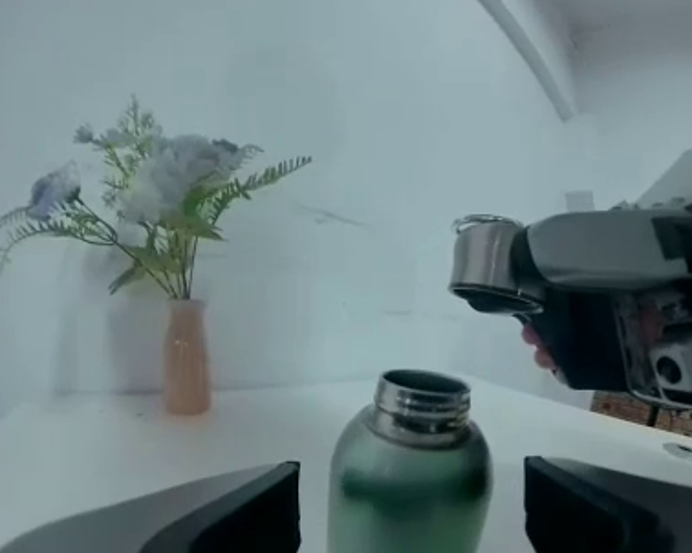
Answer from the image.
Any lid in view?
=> Yes.
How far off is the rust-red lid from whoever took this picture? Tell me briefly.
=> This photo doesn't show any rust-red lid.
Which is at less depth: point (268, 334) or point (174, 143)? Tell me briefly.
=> Measured from the camera, the closer of point (268, 334) and point (174, 143) is point (174, 143).
